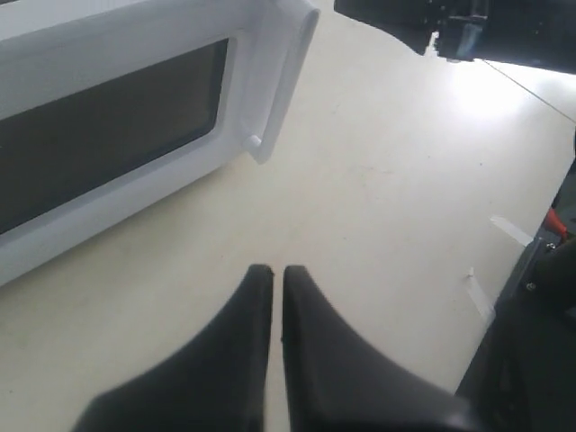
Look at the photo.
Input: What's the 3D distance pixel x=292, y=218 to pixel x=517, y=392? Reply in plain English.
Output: Going straight from pixel x=292, y=218 to pixel x=517, y=392 covers 28.9 cm.
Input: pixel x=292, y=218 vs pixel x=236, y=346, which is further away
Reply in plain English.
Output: Of pixel x=292, y=218 and pixel x=236, y=346, the one farther from the camera is pixel x=292, y=218.
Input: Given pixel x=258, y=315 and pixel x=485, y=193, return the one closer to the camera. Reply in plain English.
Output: Measured from the camera, the closer of pixel x=258, y=315 and pixel x=485, y=193 is pixel x=258, y=315.
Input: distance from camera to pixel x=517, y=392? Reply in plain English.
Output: By my estimate, pixel x=517, y=392 is 45.0 cm from the camera.
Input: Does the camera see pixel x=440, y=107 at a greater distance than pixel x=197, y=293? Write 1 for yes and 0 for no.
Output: 1
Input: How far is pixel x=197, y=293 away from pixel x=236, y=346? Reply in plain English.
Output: As the crow flies, pixel x=197, y=293 to pixel x=236, y=346 is 37.1 cm.
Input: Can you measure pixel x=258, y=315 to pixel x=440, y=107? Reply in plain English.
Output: The segment joining pixel x=258, y=315 and pixel x=440, y=107 has a length of 64.9 cm.
